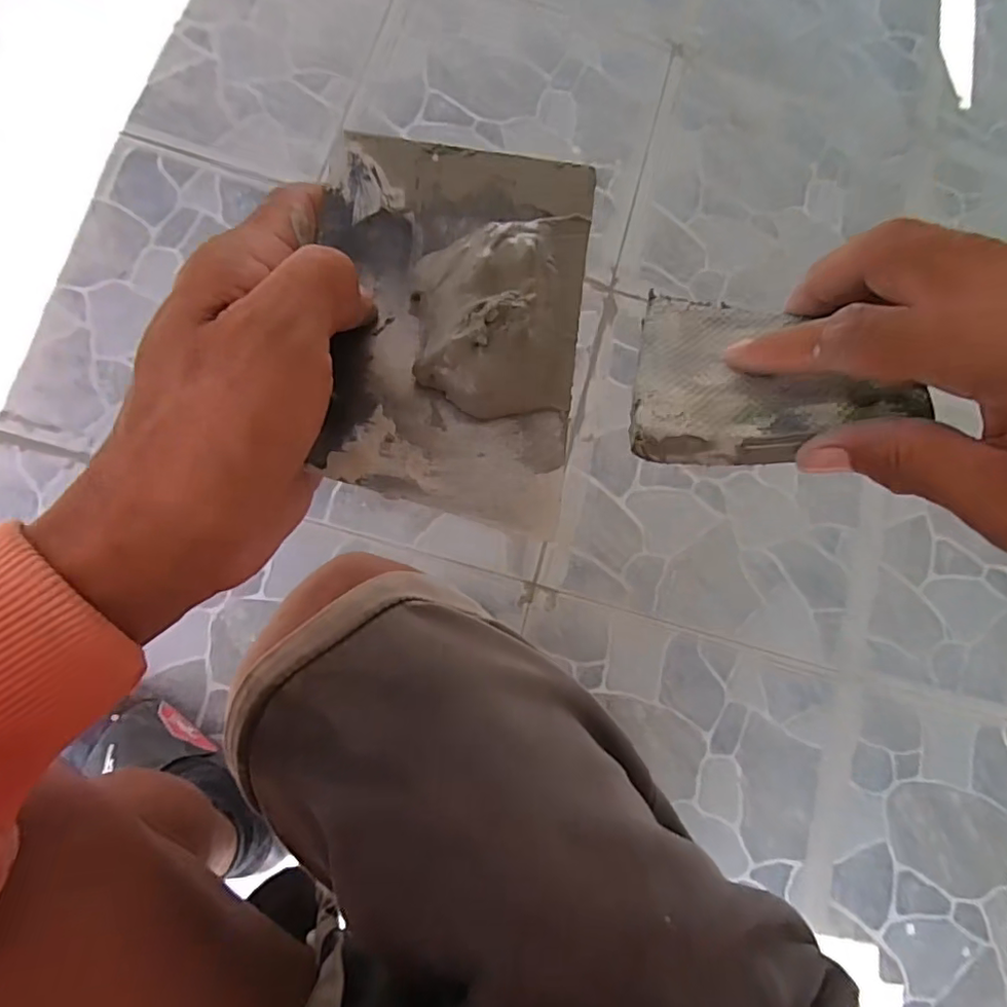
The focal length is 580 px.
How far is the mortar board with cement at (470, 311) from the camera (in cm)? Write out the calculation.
Opposite edges: (468, 147), (428, 507)
Physical size ~ 12.1 cm
Size in pixels = sqrt((468 - 428)**2 + (507 - 147)**2) = 362 px
Depth = focal length * physical size / size in pixels = 580 * 12.1 / 362 = 19.4 cm
